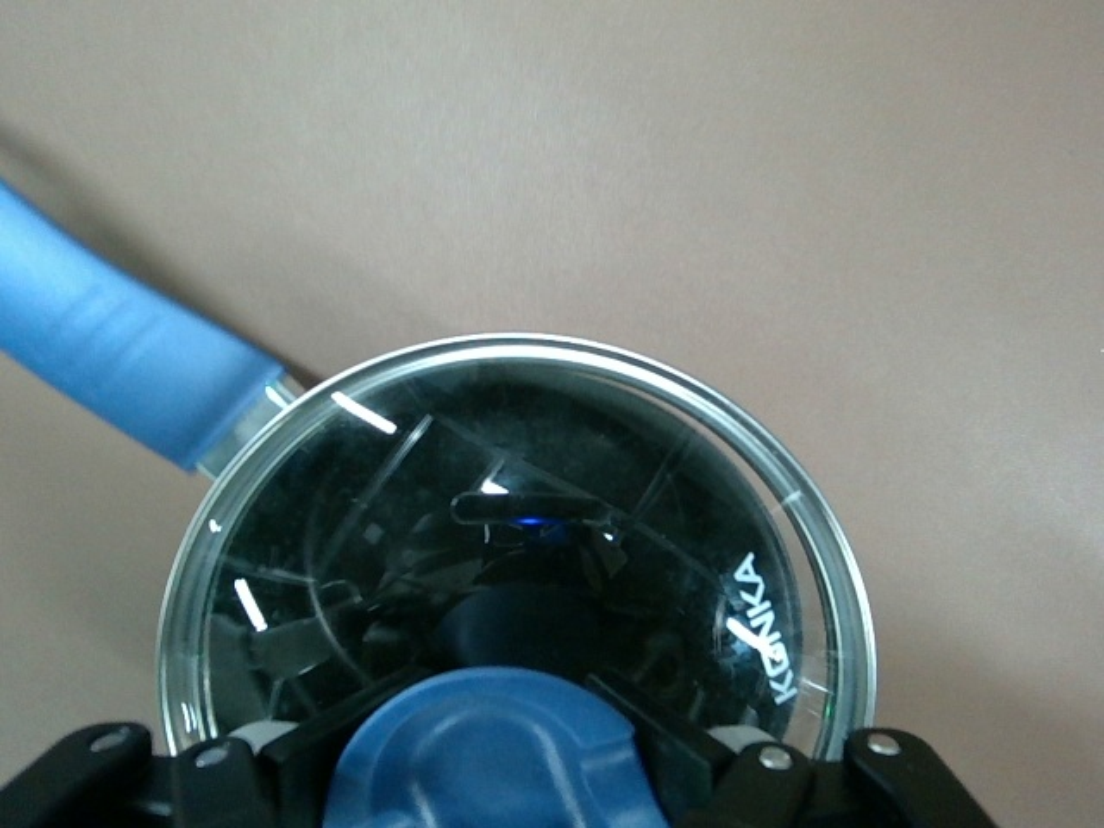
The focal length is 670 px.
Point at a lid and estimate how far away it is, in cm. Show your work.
Location: (545, 504)
Endpoints: (184, 541), (847, 548)
Size in the image = sqrt((847 - 184)**2 + (548 - 541)**2) = 663 px
Actual size ~ 17.0 cm
Depth = focal length * actual size / size in the image = 670 * 17.0 / 663 = 17.2 cm
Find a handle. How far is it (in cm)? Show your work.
Location: (169, 378)
Endpoints: (67, 393), (138, 283)
Size in the image = sqrt((138 - 67)**2 + (393 - 283)**2) = 131 px
Actual size ~ 3.1 cm
Depth = focal length * actual size / size in the image = 670 * 3.1 / 131 = 15.9 cm
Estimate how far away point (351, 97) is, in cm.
23.0
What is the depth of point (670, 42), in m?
0.23
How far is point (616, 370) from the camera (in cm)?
17.4
